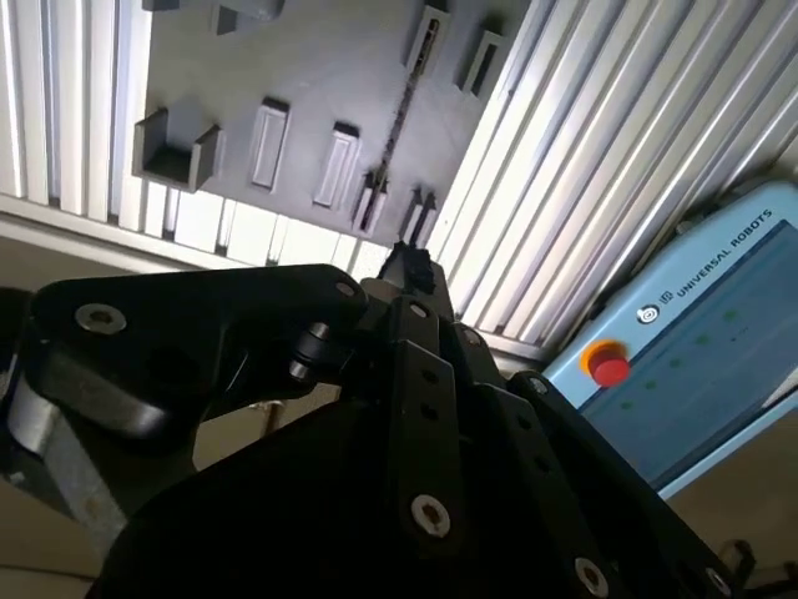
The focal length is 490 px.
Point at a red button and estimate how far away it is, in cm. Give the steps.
Location: (607, 367)
Opposite edges: (597, 351), (619, 383)
Size in the image = √((619 − 597)² + (383 − 351)²) = 39 px
Actual size ≈ 3.0 cm
Distance from the camera = focal length × actual size / size in the image = 490 × 3.0 / 39 = 37.7 cm
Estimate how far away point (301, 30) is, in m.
0.291
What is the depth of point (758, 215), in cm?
33.5
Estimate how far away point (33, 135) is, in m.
0.326
